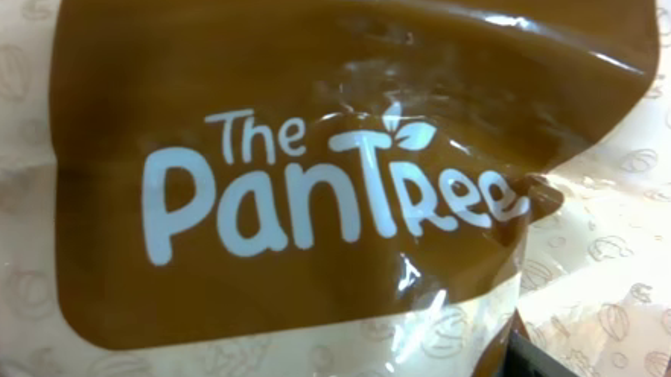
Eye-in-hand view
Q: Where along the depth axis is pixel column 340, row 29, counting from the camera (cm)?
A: 7.4cm
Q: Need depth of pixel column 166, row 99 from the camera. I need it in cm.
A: 7.2cm
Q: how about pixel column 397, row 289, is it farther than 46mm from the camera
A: Yep
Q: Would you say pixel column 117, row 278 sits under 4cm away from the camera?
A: Nope
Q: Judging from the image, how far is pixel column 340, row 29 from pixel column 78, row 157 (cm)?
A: 4.3cm
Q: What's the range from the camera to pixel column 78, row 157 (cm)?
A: 7.0cm
